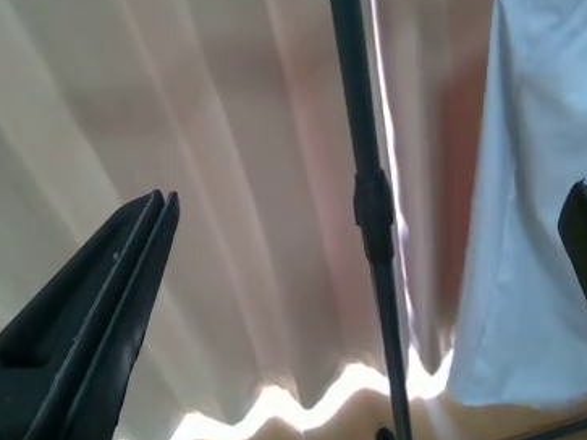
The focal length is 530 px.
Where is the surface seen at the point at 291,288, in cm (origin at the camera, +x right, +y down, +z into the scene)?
(-0.2, 12.3, 94.8)

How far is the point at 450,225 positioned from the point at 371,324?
272 millimetres

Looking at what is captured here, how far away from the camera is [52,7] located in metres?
0.586

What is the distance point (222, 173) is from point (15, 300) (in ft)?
1.289

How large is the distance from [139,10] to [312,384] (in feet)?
2.728

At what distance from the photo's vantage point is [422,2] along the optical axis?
63.1 centimetres

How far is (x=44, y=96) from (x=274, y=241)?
38.7cm

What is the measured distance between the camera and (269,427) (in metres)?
1.176

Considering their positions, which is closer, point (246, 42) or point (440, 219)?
point (246, 42)

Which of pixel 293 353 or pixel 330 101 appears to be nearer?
pixel 330 101

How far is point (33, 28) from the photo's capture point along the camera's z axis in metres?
0.592

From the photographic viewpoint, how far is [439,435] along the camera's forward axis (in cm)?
108.8

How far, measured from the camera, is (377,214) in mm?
427

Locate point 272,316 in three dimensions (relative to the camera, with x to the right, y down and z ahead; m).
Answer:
(-0.039, 0.182, 1.005)

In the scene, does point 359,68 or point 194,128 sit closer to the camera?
point 359,68

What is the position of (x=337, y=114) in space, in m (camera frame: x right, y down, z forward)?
(0.060, -0.146, 0.726)

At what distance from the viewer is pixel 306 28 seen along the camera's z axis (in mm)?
648

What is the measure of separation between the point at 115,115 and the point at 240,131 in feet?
0.515

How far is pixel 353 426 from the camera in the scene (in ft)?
3.712

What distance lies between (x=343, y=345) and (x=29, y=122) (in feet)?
2.354

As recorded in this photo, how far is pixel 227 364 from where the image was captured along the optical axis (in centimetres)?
107.3

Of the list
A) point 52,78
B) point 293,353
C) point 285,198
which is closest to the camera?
point 52,78

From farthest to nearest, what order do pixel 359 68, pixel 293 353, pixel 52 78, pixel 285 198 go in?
pixel 293 353
pixel 285 198
pixel 52 78
pixel 359 68
